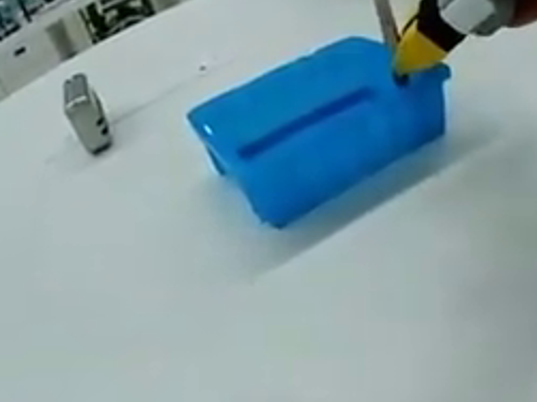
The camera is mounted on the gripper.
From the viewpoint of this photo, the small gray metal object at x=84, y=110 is 16.8 inches away.
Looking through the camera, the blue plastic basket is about 14.3 inches away.
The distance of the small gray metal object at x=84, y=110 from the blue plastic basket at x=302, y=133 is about 9.5 inches.
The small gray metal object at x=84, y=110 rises 2.7 inches from the table.
